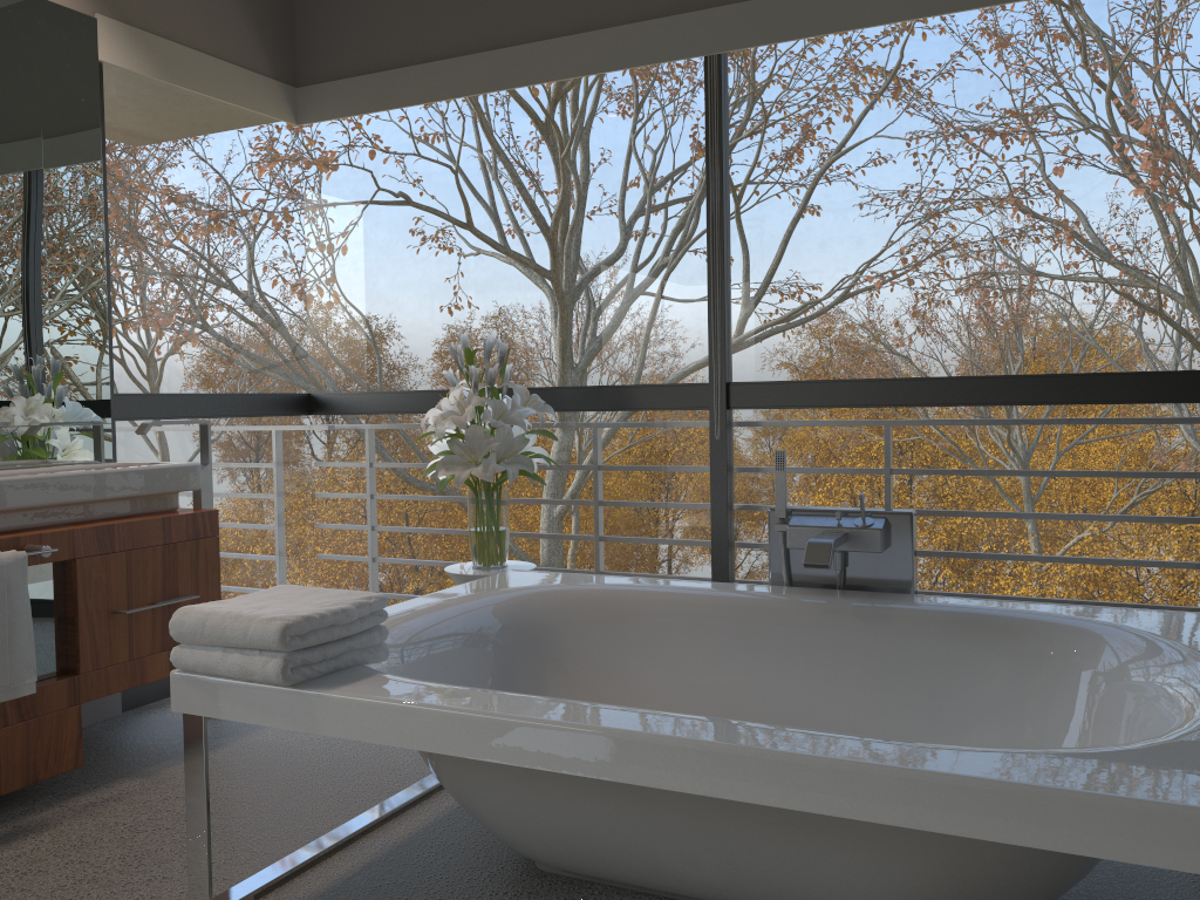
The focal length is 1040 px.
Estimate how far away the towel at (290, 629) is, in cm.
211.1
